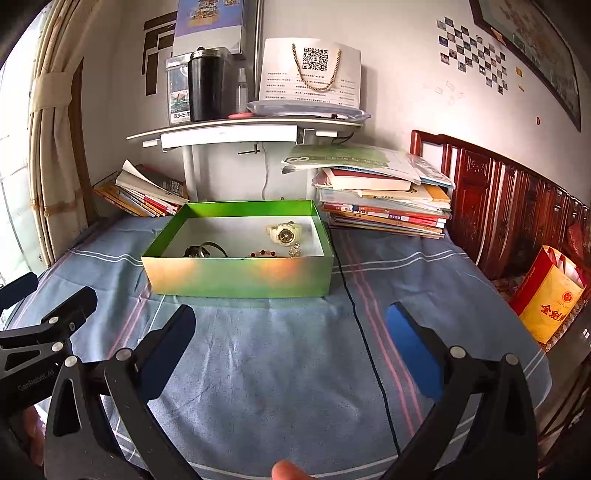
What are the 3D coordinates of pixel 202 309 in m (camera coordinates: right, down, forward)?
(-0.127, 0.099, 0.297)

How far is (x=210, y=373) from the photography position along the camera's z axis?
21.4 cm

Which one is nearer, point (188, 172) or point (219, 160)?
point (188, 172)

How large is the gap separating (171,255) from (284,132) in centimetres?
28.6

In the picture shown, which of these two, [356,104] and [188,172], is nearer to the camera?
[356,104]

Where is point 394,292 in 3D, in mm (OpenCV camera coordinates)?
(164, 83, 332)

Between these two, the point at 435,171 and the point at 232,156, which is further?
the point at 232,156

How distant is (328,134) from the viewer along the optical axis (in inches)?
14.72

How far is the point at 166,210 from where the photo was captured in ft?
1.785

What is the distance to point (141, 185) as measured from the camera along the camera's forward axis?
0.487 meters

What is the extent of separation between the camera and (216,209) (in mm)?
457

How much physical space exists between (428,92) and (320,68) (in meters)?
0.406

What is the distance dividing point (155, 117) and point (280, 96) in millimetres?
415

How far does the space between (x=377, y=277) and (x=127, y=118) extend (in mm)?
849

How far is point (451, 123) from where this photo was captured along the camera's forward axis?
56.6cm

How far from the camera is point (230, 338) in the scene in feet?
0.855

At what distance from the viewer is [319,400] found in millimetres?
191

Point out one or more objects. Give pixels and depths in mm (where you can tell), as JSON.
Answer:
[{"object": "cream watch", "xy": [283, 233], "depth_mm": 434}, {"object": "wooden headboard", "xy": [517, 214]}, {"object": "red bead bracelet", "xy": [264, 253]}, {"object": "green box", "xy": [240, 275], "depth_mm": 297}, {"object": "dark cable", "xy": [365, 340]}, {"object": "black watch", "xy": [203, 251], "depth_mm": 372}]
